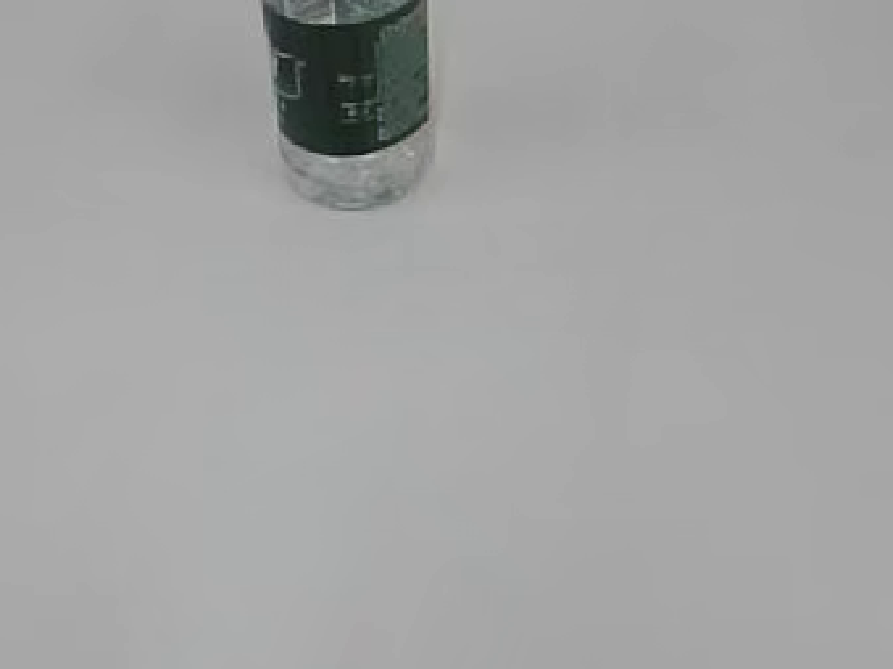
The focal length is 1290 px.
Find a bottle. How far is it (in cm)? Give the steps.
Pixel: (349, 67)
Endpoints: (272, 62), (430, 55)
Span in the image = √((430 - 272)² + (62 - 55)²) = 158 px
Real span ≈ 5.5 cm
Distance from the camera = focal length · real span / span in the image = 1290 · 5.5 / 158 = 44.9 cm
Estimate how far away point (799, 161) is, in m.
0.500
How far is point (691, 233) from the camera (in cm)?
47.9
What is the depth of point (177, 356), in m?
0.453
